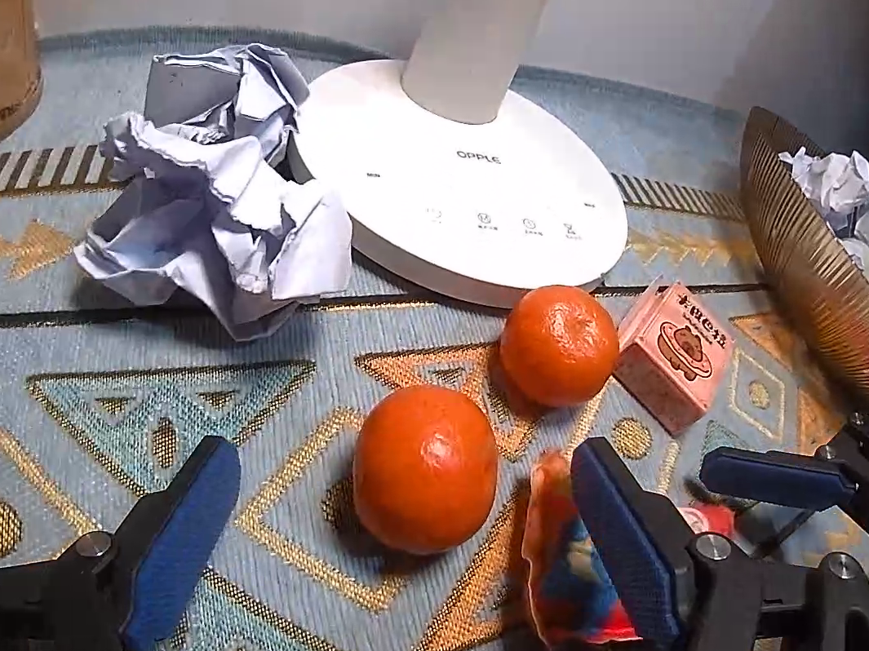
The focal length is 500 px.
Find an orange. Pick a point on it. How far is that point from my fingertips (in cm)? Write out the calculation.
Where the fingertips would meet: pixel (401, 439), depth: about 13.1 cm
Orange: pixel (423, 453), depth: about 10.1 cm
Ahead = object depth - fingertip depth = 10.1 - 13.1 = -3.0 cm
Right of the fingertips: about 0.5 cm
Down from the fingertips: about -0.5 cm
Total distance = sqrt(ahead^2 + right^2 + down^2) = sqrt((-3.0)^2 + 0.5^2 + (-0.5)^2) = 3.1 cm
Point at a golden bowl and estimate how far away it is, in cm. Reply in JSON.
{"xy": [826, 295], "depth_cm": 18.8}
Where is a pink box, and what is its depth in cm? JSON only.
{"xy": [673, 343], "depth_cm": 17.0}
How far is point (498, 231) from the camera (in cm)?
18.2
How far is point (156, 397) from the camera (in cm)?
12.6
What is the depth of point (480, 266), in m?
0.17
